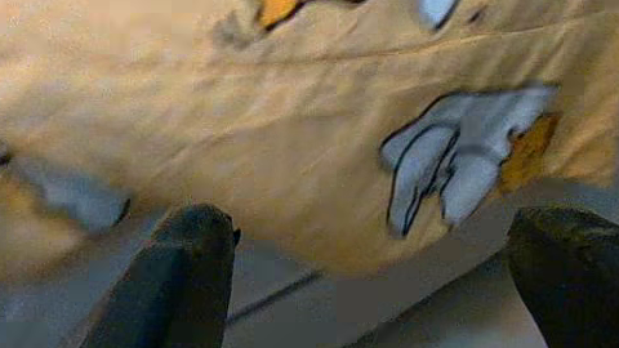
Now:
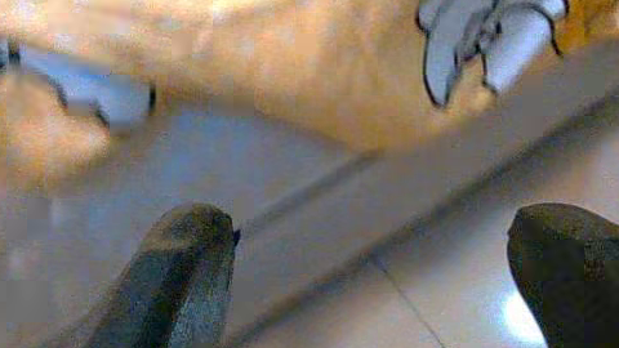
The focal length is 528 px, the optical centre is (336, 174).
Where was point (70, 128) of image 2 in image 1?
[46, 228]
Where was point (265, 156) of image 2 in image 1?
hidden
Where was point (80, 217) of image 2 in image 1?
[36, 314]
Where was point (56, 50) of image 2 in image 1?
[48, 159]
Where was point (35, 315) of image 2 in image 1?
out of view
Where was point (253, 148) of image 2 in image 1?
hidden
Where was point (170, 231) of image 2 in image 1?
on the gripper
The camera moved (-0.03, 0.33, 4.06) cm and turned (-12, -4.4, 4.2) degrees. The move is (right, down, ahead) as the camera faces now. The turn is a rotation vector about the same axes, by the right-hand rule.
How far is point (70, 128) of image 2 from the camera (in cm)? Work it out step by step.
Same point in image 1: (46, 228)
Lens distortion: small
With the camera's turn undone = (46, 228) rotated by (12, 4.4, -4.2) degrees = (98, 136)
Shift in x = 98 − 70 = 28 px
Pixels from centre = 98 − 336 = -238 px
Depth = (focal length × move right − pixels from centre × move ahead) ÷ shift = (528 × (-0.03) − (-238) × 4.06) ÷ 28 = (-15.84 − (-966.28)) ÷ 28 = 950.44 ÷ 28 = 33.9 cm
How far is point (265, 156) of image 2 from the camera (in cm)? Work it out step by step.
Same point in image 1: hidden, so can't triangulate
Depth by eye ≈ 47.2 cm
